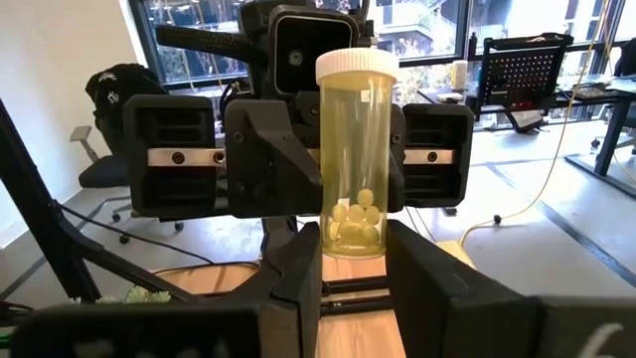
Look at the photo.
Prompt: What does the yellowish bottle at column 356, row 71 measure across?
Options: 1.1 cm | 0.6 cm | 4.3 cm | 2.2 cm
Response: 2.2 cm

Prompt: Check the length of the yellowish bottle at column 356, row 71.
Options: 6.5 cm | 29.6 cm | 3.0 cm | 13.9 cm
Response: 6.5 cm

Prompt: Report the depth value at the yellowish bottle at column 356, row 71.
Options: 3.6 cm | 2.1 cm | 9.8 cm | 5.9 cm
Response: 9.8 cm

